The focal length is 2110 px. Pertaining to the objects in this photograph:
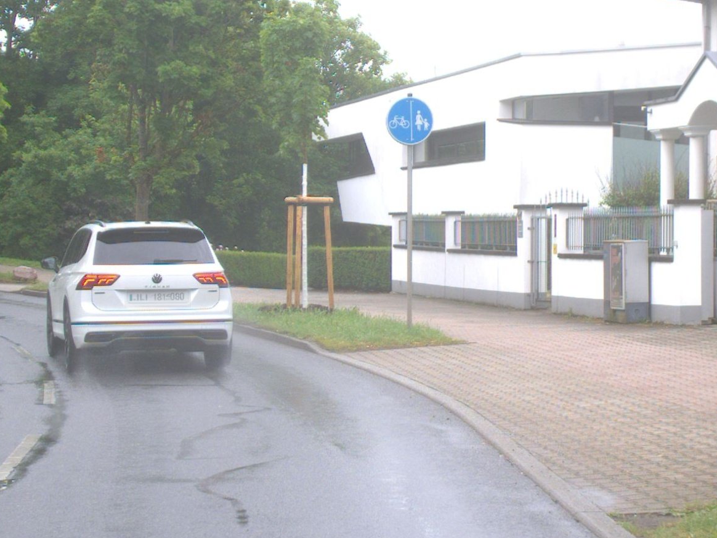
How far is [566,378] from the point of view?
1940 cm

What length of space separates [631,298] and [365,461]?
1566 centimetres

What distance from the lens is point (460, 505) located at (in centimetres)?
1164

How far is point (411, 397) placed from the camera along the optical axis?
18605 mm

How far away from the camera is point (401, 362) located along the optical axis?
22.3 m

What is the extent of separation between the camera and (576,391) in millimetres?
18028

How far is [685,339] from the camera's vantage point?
79.0 ft

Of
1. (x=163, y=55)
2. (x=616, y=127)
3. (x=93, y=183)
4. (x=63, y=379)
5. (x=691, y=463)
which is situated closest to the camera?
(x=691, y=463)

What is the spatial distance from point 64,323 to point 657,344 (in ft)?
21.0

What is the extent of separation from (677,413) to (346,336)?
9922 mm

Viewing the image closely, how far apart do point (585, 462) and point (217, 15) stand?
27.2 metres

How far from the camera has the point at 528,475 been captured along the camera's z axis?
13.0 meters

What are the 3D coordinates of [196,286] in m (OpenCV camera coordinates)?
(-1.69, 0.18, 22.05)

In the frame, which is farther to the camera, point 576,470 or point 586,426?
point 586,426

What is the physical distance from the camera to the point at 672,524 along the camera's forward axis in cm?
1091

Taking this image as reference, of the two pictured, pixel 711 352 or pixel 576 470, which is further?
pixel 711 352

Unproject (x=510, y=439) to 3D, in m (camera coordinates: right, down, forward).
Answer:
(1.08, 1.21, 15.08)

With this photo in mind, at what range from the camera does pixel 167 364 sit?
73.7ft

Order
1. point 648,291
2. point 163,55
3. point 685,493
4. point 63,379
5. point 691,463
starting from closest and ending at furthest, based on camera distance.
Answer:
point 685,493 < point 691,463 < point 63,379 < point 648,291 < point 163,55

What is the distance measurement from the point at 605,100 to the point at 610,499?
4883cm

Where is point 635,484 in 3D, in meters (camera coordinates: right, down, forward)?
(1.62, 1.25, 12.39)

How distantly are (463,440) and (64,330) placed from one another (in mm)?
7861

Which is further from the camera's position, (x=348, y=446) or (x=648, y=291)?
(x=648, y=291)
